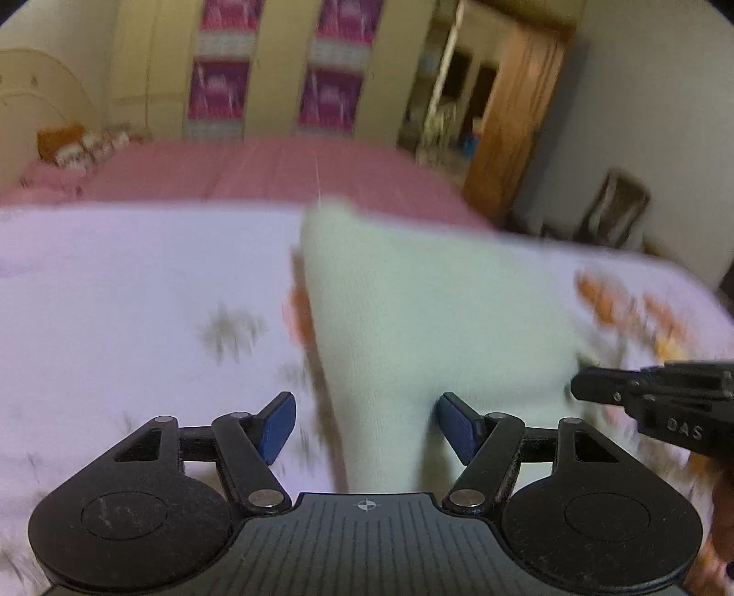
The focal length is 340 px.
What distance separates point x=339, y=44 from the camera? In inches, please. Close to 66.6 in.
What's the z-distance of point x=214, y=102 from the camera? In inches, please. About 67.8 in.
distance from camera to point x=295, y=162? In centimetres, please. The camera is 135.0 cm from point x=295, y=162.
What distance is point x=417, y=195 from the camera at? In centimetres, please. The camera is 130.5 cm from point x=417, y=195.
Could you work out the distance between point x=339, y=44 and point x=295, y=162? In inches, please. roughly 45.5 in
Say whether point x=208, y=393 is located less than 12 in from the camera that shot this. Yes
